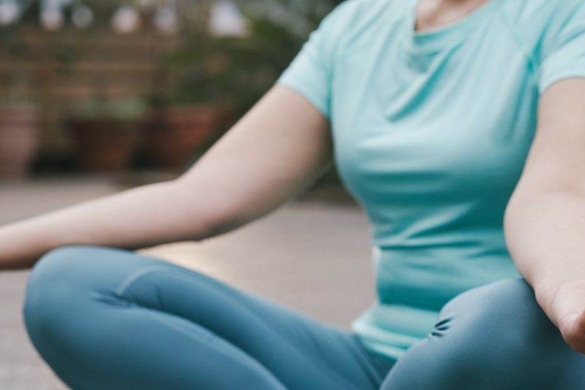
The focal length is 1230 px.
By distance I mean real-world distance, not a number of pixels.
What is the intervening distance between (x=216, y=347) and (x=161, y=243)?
0.81 feet

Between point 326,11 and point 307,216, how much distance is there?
1.92 m

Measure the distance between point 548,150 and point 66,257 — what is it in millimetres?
707

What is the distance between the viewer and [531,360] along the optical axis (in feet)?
4.52

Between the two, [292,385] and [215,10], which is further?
[215,10]

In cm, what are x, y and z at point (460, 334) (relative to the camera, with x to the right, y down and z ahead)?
(19, 16, 142)

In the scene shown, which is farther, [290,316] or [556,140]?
[290,316]

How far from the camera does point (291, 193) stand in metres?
2.06

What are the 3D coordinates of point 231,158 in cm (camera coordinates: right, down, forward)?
(-10, -6, 199)

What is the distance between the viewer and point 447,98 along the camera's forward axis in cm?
184

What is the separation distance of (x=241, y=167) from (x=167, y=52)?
11.8 meters

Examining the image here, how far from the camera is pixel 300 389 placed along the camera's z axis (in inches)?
74.5

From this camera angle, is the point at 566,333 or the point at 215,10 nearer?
the point at 566,333

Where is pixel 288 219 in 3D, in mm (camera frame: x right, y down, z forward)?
(-27, 170, 8595)

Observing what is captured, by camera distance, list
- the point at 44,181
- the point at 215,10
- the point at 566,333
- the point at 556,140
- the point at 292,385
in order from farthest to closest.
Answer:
1. the point at 215,10
2. the point at 44,181
3. the point at 292,385
4. the point at 556,140
5. the point at 566,333

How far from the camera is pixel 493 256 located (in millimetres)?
1779

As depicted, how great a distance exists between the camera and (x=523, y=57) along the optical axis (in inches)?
70.5

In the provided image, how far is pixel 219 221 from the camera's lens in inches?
76.6

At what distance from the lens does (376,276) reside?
1960 millimetres

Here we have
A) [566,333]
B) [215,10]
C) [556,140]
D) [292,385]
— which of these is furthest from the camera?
[215,10]

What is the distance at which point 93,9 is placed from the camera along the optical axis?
1327cm

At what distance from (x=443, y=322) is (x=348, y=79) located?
0.61 metres

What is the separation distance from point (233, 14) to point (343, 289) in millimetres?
5989
